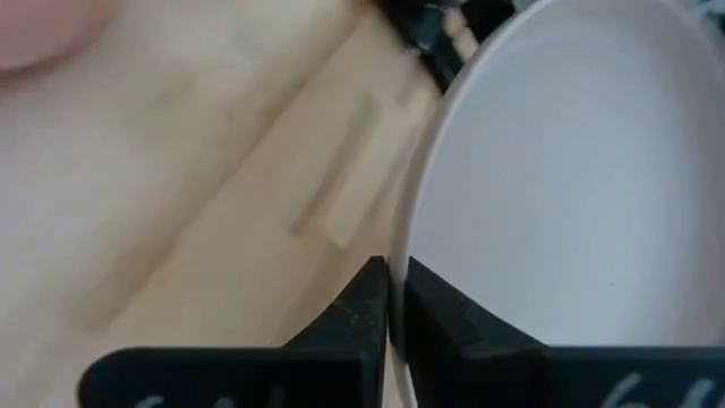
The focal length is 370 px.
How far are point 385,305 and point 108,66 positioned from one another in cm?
26.1

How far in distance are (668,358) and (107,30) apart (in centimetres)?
31.5

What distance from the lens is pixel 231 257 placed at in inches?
11.13

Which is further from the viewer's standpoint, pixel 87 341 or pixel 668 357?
pixel 87 341

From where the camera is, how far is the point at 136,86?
9.85 inches

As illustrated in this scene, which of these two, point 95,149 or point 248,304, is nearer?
point 95,149

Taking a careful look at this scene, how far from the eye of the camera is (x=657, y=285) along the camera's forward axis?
6.75 inches

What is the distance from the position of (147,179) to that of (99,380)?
0.247 metres

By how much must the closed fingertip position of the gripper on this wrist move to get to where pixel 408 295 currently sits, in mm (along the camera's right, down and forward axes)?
(1, 3, -20)

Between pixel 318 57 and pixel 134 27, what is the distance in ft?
0.546

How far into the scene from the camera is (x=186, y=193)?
26.5cm

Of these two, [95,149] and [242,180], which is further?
[242,180]

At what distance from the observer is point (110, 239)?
23.0cm

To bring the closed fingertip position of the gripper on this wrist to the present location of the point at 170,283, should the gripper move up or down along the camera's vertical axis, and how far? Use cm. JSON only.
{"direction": "down", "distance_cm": 3.5}

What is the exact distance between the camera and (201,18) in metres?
0.289

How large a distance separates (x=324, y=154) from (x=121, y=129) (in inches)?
6.73

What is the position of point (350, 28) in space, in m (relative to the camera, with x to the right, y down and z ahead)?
(-0.012, -0.197, 0.408)

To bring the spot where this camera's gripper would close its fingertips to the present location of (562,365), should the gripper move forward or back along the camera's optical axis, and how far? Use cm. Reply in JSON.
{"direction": "back", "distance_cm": 7.3}

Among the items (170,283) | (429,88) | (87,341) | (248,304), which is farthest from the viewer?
(429,88)

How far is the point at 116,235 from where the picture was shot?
0.763ft

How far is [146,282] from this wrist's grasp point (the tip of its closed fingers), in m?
0.204

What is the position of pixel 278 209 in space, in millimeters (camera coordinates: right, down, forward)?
(-71, 3, 316)

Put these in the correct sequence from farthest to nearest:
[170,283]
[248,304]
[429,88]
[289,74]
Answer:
[429,88] → [289,74] → [248,304] → [170,283]

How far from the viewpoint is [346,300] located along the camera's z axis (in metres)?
0.076

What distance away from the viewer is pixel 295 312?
1.037ft

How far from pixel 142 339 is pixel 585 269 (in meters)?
0.258

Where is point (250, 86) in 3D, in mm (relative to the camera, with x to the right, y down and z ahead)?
(-94, -101, 312)
